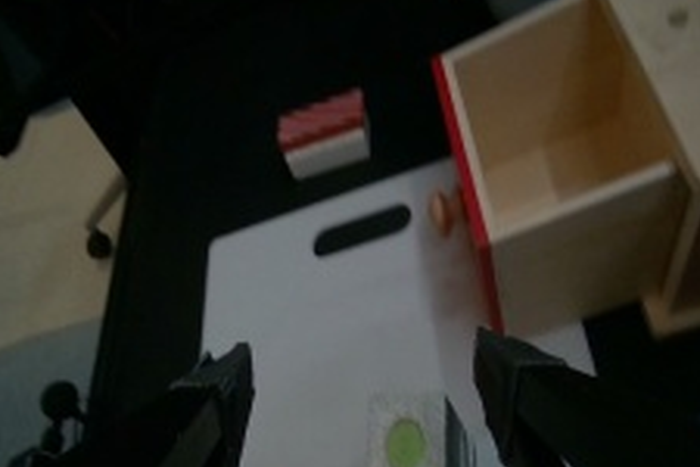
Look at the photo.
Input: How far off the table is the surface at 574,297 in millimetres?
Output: 25 millimetres
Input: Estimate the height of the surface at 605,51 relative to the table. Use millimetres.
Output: 53 millimetres
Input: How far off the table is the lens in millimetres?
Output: 282 millimetres
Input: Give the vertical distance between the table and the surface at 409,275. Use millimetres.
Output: 0 millimetres
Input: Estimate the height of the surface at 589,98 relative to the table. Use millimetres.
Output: 28 millimetres
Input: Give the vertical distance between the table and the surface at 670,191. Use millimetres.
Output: 78 millimetres
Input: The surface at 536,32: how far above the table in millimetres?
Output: 78 millimetres
